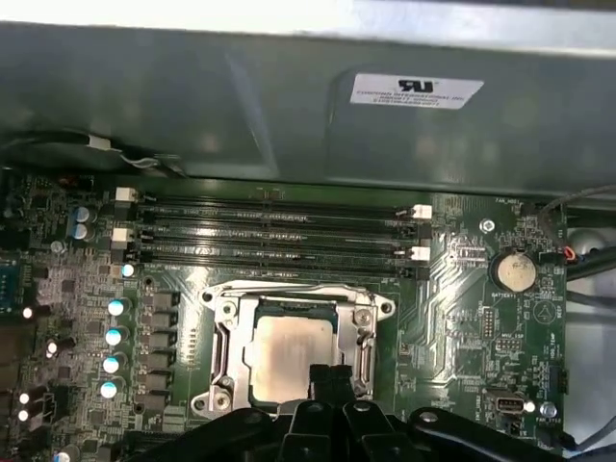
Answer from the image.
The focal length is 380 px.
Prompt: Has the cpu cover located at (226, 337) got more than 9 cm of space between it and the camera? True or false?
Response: True

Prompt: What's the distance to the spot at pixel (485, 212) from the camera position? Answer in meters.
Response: Somewhere near 0.204 m.

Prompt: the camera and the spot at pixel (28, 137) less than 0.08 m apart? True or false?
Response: False

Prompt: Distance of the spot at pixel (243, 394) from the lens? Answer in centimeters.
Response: The spot at pixel (243, 394) sits about 19.1 cm away.

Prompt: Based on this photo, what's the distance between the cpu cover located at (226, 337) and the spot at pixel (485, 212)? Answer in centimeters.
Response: They're about 15.1 cm apart.

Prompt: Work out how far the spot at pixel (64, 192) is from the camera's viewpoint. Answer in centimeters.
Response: Approximately 20.4 cm.

